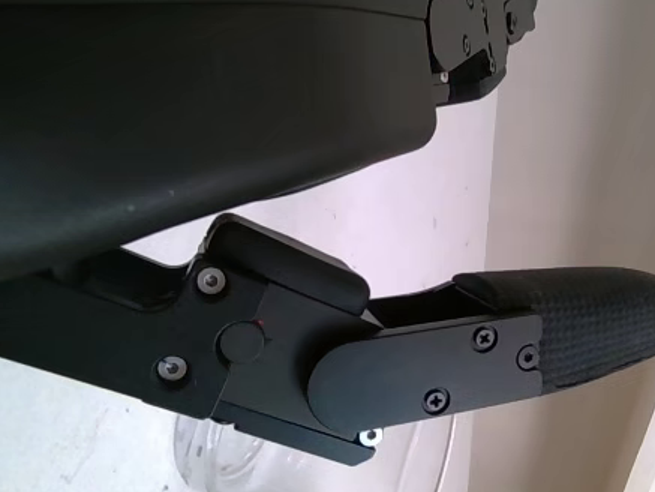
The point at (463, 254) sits 54 cm from the camera.
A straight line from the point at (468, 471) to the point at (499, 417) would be 11 cm long.
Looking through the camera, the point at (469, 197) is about 52 cm away.
